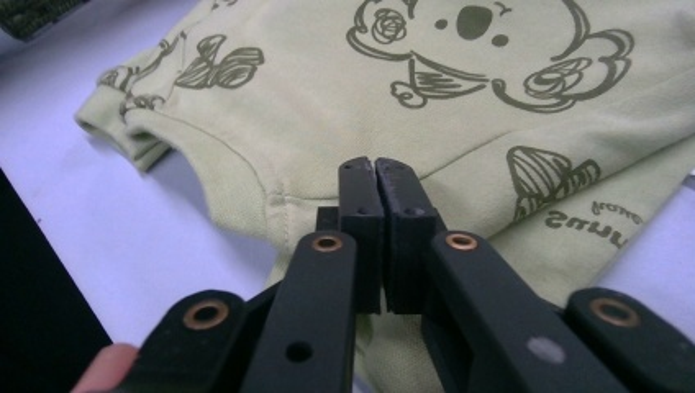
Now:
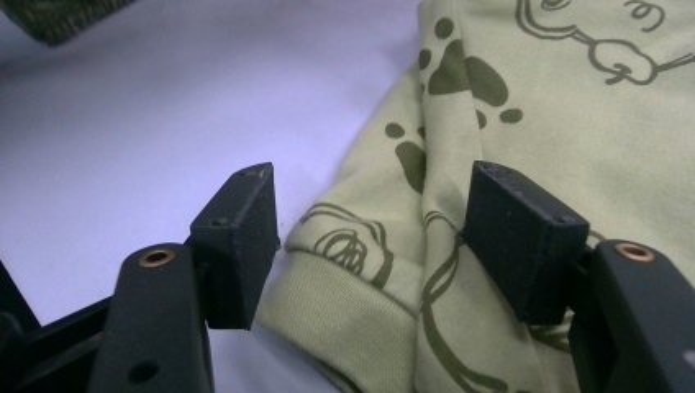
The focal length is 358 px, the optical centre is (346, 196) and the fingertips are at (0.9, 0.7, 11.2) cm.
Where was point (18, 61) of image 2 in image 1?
[7, 53]
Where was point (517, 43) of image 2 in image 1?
out of view
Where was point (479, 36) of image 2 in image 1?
out of view
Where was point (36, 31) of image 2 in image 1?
[14, 32]
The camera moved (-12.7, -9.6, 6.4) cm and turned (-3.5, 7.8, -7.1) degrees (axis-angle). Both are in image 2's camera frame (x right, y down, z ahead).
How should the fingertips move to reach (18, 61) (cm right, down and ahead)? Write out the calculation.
In image 1: (7, 53)
Lens distortion: small
Corrected for the turn = (7, 53) rotated by (3.5, -7.8, 7.1) degrees = (-87, -51)
Parallax in y = -51 - 61 = -112 px
Pixels from centre = -51 - 196 = -247 px
Depth = (focal length * move down - pixels from centre * move ahead) / parallax = (358 * (-9.6) - (-247) * 6.4) / (-112) = (-3436.8 - (-1580.8)) / (-112) = -1856 / (-112) = 16.6 cm
Right of the camera ~ -15.4 cm
Down from the camera ~ -6.3 cm
From the fingertips = (right, down, depth) - fingertips = (-15.4, -6.3, 16.6) - (0.9, 0.7, 11.2) = (-16.3, -7.0, 5.4) cm
Would the fingertips close on that exact spot? no
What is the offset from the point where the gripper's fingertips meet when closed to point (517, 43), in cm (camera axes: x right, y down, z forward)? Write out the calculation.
In image 1: out of view, so can't triangulate
Depth ~ 13.4 cm
Right of the camera = (x - centre x) * depth / focal length = (517 - 346) * 13.4 / 358 = 6.4 cm
Down from the camera = (y - centre y) * depth / focal length = (43 - 196) * 13.4 / 358 = -5.7 cm
From the fingertips = (right, down, depth) - fingertips = (6.4, -5.7, 13.4) - (0.9, 0.7, 11.2) = (5.5, -6.4, 2.2) cm
Would the fingertips close on that exact spot? no
